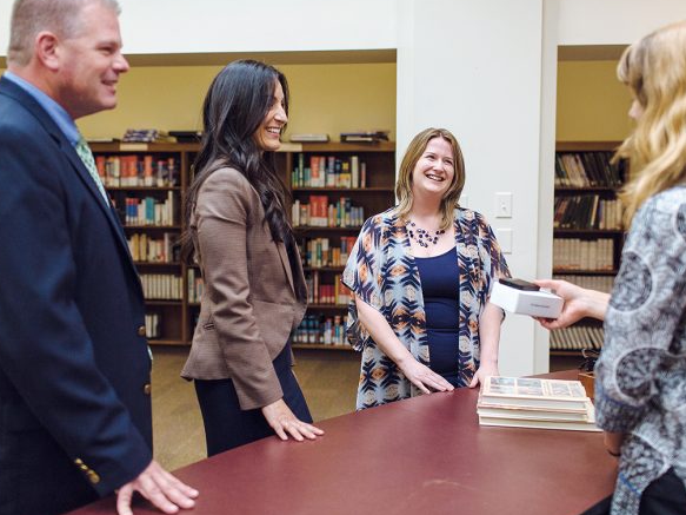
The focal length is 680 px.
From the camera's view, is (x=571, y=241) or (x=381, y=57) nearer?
(x=381, y=57)

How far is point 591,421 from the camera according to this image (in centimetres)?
152

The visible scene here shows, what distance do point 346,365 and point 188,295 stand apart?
157 cm

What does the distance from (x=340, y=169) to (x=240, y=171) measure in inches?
173

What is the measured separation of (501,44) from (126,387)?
2.84m

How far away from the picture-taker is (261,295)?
159 cm

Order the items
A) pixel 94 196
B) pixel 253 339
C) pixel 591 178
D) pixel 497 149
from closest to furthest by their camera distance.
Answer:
pixel 94 196
pixel 253 339
pixel 497 149
pixel 591 178

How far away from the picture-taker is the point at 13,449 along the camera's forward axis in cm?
107

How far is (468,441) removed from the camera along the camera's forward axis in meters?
1.43

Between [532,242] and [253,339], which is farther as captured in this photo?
[532,242]

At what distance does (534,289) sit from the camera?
1.43 metres

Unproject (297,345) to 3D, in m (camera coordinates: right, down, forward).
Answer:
(-0.40, 0.77, 5.95)

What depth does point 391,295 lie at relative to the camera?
2123mm

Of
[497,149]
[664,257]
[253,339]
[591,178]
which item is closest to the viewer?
[664,257]

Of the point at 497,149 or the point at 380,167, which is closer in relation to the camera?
the point at 497,149

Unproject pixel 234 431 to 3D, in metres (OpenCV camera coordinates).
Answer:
(-0.25, 0.40, 1.56)

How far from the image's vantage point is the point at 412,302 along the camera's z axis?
2.10m

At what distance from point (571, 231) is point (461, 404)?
4.25m

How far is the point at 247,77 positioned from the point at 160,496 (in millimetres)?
967

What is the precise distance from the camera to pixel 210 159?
64.1 inches

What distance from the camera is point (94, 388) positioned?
1.01 meters

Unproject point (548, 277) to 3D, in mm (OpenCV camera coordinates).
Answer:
(1062, 103, 3491)

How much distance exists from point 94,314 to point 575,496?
88cm
